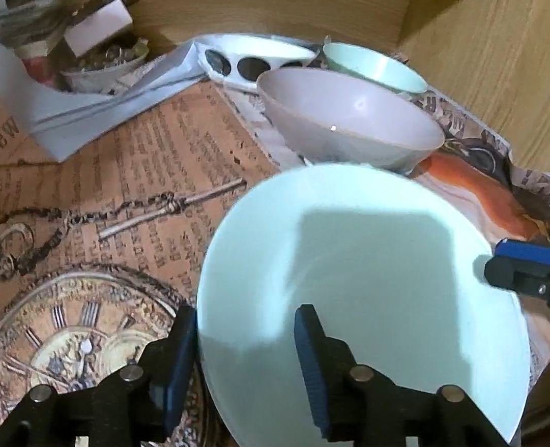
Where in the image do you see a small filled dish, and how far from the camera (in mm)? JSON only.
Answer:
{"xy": [106, 63], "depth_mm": 255}

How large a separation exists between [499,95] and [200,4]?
405mm

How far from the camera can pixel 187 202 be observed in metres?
0.197

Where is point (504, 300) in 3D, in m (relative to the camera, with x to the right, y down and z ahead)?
(0.139, 0.044, 0.146)

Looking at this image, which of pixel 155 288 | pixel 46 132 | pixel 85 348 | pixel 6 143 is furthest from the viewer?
pixel 46 132

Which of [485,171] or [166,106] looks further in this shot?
[485,171]

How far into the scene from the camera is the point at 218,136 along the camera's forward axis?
257 millimetres

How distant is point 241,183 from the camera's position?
0.217m

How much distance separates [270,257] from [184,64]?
27.8cm

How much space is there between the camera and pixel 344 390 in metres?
0.072

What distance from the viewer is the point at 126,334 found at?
0.130 metres

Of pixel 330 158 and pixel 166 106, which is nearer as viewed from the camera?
pixel 330 158

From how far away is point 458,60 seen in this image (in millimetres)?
353

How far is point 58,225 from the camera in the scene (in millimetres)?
165

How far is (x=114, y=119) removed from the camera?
9.79 inches

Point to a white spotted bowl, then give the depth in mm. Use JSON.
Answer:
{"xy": [248, 58], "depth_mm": 273}

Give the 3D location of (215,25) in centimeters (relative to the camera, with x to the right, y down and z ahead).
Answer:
(-7.3, -26.4, 35.1)

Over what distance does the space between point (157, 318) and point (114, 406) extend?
84mm

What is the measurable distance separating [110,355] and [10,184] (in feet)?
0.558
